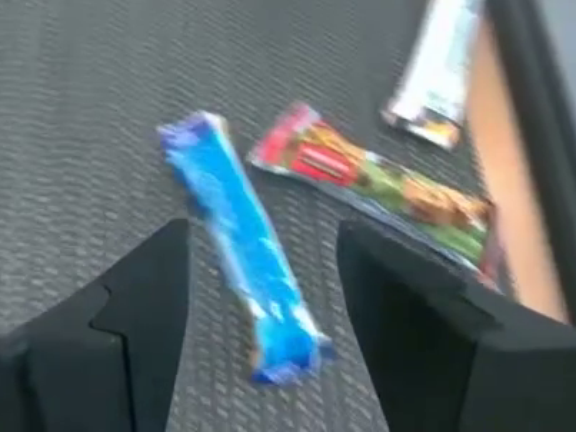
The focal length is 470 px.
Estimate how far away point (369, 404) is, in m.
0.212
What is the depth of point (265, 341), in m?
0.203
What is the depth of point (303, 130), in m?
0.240
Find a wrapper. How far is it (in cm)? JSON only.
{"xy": [292, 344], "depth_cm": 20.3}
